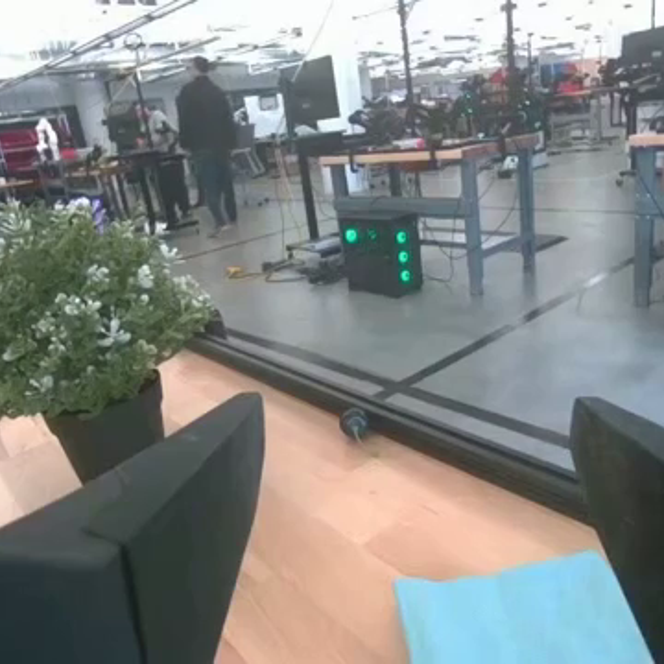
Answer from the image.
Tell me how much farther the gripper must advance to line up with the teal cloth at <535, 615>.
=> 125 mm.
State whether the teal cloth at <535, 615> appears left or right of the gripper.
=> Right.
